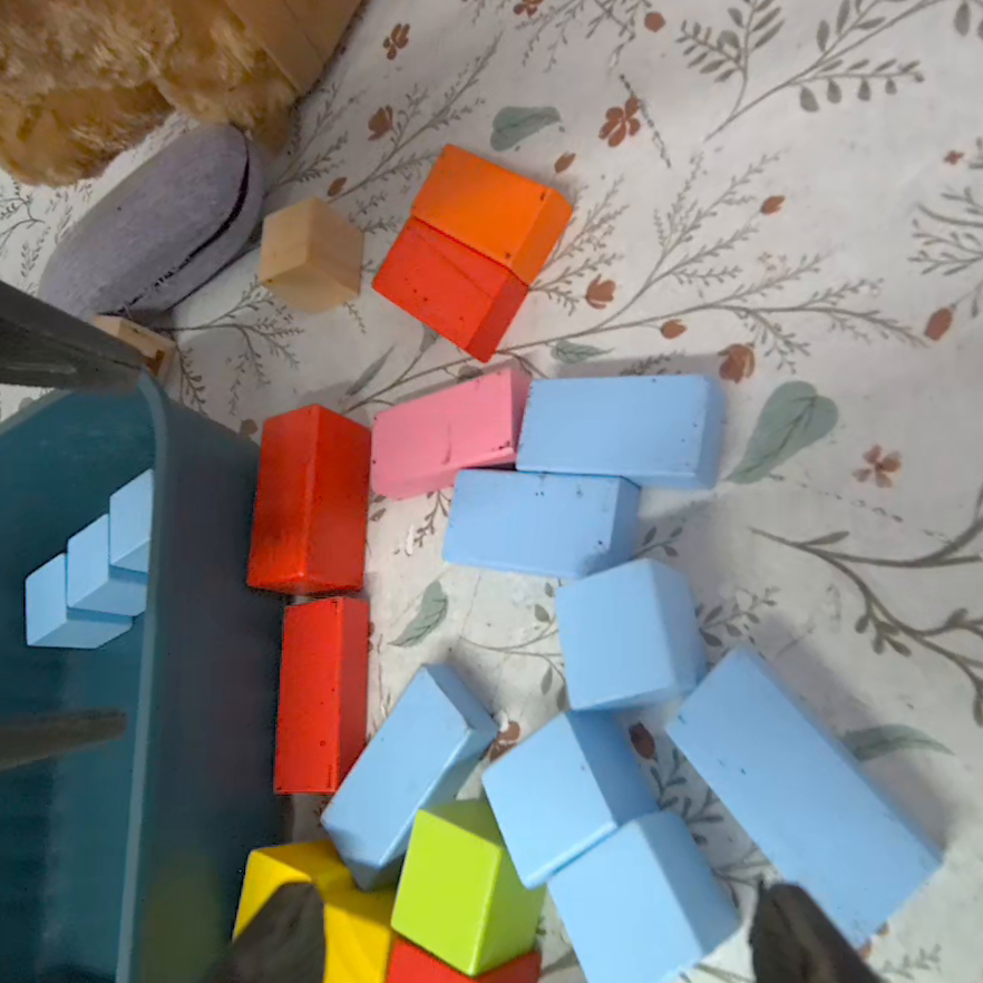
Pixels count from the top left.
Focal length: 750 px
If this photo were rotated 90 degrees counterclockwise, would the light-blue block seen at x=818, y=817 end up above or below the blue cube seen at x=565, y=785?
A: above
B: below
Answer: A: above
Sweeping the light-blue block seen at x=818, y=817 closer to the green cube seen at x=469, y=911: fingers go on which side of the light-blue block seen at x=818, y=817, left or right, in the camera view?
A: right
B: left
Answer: A: right
